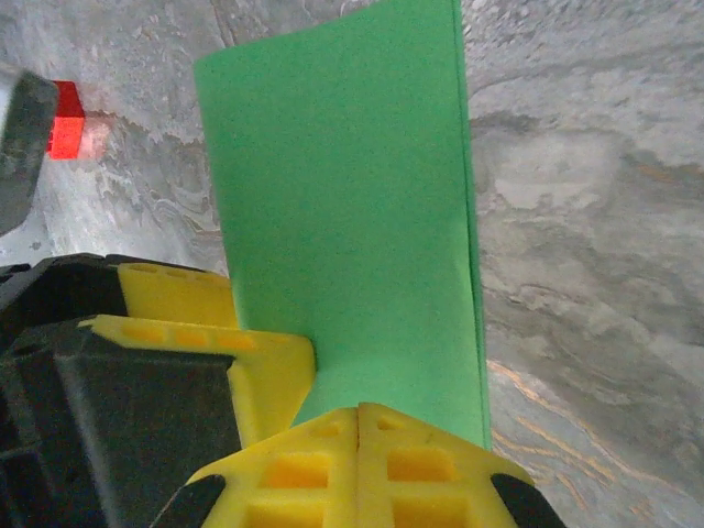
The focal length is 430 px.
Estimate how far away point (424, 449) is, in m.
0.07
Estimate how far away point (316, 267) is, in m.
0.14
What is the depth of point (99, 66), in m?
0.28
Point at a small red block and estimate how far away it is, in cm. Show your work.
Location: (64, 138)
Edge pixels: (63, 159), (71, 82)
Span in the image = √((71 − 63)² + (159 − 82)²) = 77 px
True span ≈ 6.5 cm
Distance from the camera = focal length × true span ÷ span in the image = 430 × 6.5 ÷ 77 = 36.3 cm
